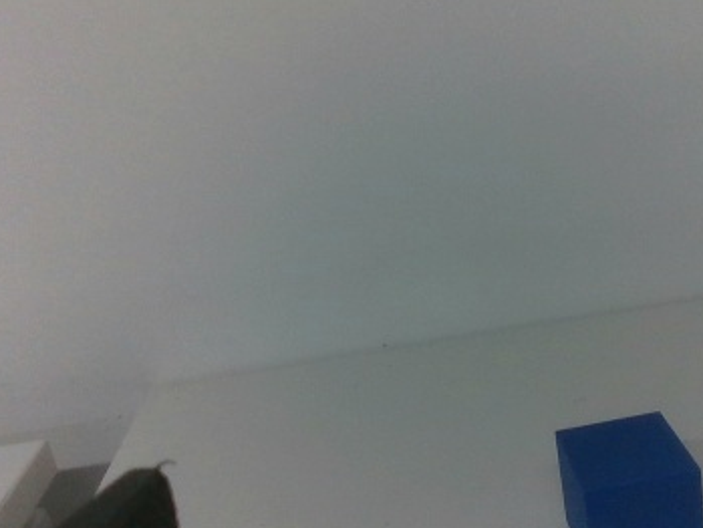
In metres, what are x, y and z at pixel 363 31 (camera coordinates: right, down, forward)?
(0.008, -0.145, 0.577)

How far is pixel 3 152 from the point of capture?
24.24 inches

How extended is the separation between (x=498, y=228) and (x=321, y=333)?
14.6 cm

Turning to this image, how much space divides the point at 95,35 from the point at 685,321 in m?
0.423

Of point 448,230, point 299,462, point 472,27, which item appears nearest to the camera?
point 299,462

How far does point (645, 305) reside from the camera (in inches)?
24.95

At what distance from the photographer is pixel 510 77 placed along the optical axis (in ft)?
1.912

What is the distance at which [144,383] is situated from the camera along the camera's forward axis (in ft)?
2.206

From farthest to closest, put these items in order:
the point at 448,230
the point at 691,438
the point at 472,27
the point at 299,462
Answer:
the point at 448,230 → the point at 472,27 → the point at 299,462 → the point at 691,438

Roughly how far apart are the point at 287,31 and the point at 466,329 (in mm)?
237

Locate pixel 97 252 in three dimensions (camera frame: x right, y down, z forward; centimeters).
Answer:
(-17.1, -0.7, 63.8)

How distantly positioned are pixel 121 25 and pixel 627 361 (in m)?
0.378

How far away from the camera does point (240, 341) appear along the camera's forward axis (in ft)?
2.158

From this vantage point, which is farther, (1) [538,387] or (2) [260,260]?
(2) [260,260]

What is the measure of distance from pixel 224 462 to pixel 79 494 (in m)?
0.144

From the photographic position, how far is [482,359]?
1.990 feet

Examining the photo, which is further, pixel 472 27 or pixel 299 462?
pixel 472 27

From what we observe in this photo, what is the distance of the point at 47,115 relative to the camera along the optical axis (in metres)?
0.606

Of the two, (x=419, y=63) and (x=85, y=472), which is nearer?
(x=419, y=63)

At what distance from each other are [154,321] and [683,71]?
0.396 meters

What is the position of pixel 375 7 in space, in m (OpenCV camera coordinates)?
(0.015, -0.159, 0.571)

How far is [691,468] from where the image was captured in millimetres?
362

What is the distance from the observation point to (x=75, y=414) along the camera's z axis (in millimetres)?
683
